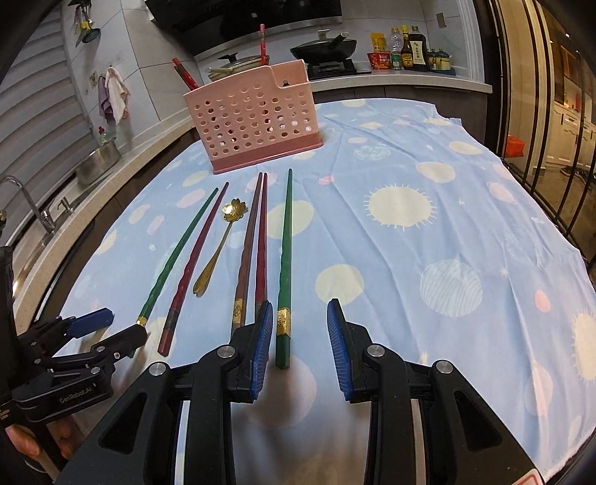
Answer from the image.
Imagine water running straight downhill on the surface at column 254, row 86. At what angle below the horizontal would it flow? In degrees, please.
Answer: 87
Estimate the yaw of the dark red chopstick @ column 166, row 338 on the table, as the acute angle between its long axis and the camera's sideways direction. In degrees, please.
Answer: 67
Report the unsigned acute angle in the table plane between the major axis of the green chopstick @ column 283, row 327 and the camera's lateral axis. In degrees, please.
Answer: 88
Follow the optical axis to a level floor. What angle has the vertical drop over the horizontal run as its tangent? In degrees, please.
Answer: 43
